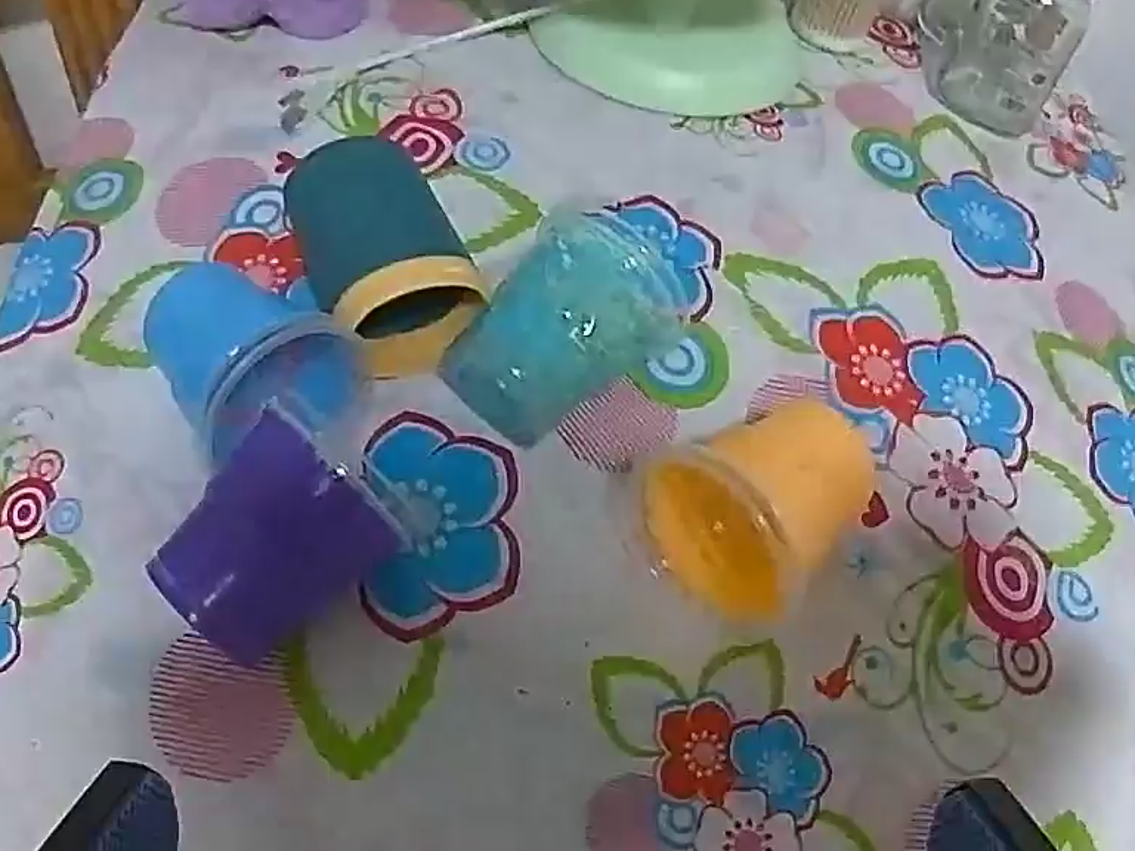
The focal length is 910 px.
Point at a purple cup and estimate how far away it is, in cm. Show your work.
Position in the image: (287, 529)
Endpoints: (208, 483), (328, 603)
Size in pixels = sqrt((328 - 208)^2 + (603 - 483)^2) = 170 px
True size ≈ 5.9 cm
Distance = focal length * true size / size in pixels = 910 * 5.9 / 170 = 31.6 cm
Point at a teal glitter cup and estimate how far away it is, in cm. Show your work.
Position in the image: (583, 309)
Endpoints: (497, 430), (643, 238)
Size in pixels = sqrt((643 - 497)^2 + (430 - 238)^2) = 241 px
True size ≈ 9.6 cm
Distance = focal length * true size / size in pixels = 910 * 9.6 / 241 = 36.2 cm
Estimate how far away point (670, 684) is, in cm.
33.9
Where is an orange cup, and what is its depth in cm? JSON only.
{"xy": [772, 470], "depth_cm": 30.9}
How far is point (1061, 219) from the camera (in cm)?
49.9
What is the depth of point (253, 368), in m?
0.305
